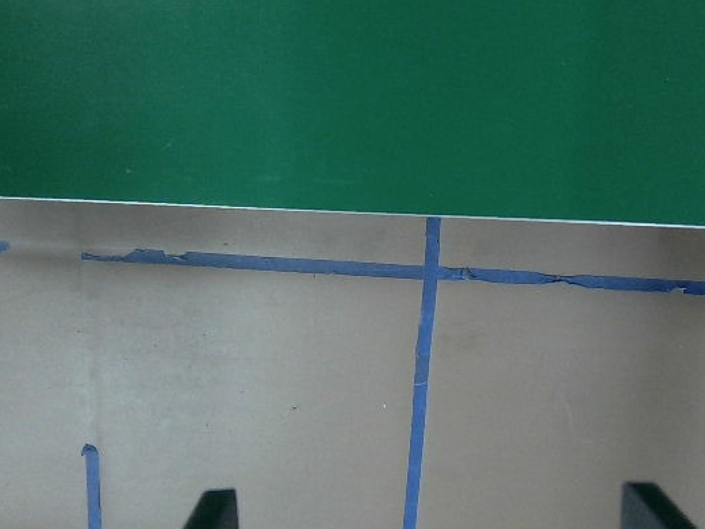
To grasp the belt near (376, 69), the jaws have to slide left.
Judging by eye, the belt near (376, 69) is 0.351 m from the camera.
